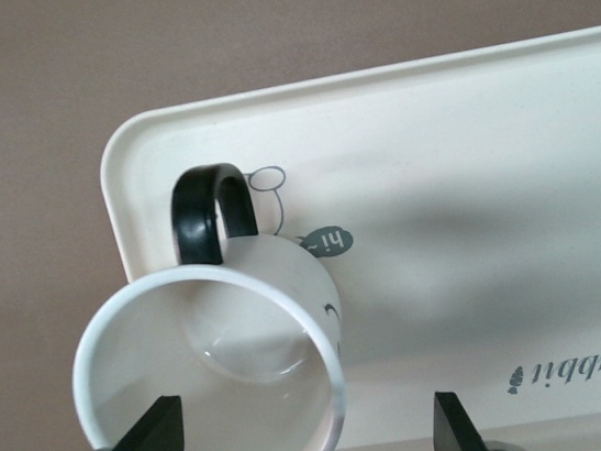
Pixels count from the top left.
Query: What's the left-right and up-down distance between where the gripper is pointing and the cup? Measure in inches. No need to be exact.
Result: left by 2, up by 0
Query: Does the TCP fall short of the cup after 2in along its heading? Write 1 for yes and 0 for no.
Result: 1
